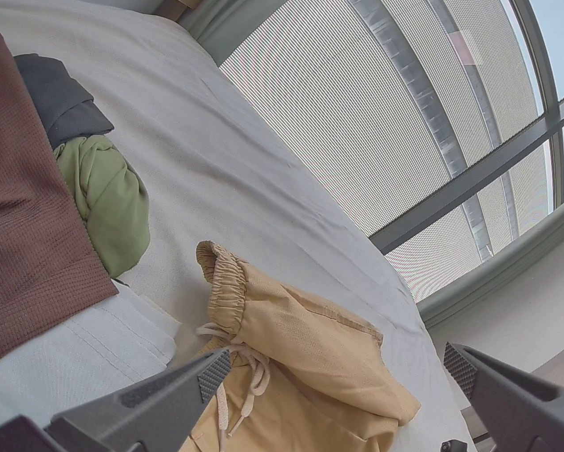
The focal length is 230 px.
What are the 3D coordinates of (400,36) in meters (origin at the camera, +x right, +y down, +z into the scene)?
(0.519, -0.937, 0.825)

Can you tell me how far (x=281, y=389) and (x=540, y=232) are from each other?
7.069ft

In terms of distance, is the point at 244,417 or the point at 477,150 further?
the point at 477,150

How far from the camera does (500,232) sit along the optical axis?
48.96 inches

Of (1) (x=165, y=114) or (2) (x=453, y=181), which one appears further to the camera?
(2) (x=453, y=181)

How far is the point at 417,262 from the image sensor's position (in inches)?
56.25

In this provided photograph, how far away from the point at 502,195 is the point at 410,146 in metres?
0.81

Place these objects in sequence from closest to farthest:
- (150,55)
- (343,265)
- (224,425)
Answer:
1. (224,425)
2. (150,55)
3. (343,265)

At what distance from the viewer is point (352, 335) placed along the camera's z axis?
0.40 m

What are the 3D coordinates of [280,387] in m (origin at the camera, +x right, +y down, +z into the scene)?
(-0.008, 0.167, 0.210)

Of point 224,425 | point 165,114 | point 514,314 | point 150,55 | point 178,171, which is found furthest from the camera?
point 514,314

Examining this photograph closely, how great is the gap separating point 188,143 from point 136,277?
0.853 ft

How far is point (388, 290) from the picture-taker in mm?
893

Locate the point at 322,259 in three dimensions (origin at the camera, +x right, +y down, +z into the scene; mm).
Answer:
(96, 80, 545)

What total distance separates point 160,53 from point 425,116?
1.22 m

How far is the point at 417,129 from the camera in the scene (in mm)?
1067

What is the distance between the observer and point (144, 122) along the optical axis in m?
0.31

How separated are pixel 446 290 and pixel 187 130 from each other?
6.241ft

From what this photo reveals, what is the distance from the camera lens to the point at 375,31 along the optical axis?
834mm

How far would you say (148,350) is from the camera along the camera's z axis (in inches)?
6.00

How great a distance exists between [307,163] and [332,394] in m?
1.15

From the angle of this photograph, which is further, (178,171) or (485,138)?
(485,138)

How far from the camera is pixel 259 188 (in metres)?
0.49
